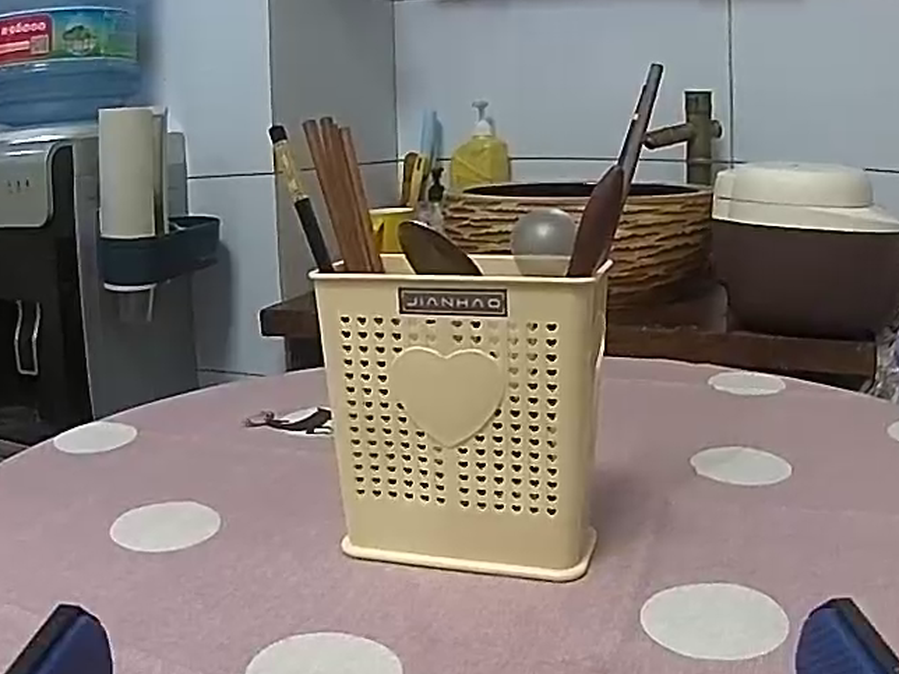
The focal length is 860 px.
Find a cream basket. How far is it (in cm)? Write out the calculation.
Location: (462, 387)
Endpoints: (332, 407), (595, 422)
Span in pixels = sqrt((595 - 332)**2 + (422 - 407)**2) = 263 px
Actual span ~ 13.3 cm
Distance from the camera = focal length * actual span / span in pixels = 860 * 13.3 / 263 = 43.5 cm
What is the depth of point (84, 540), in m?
0.47
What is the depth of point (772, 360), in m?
0.93
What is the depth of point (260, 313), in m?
1.16
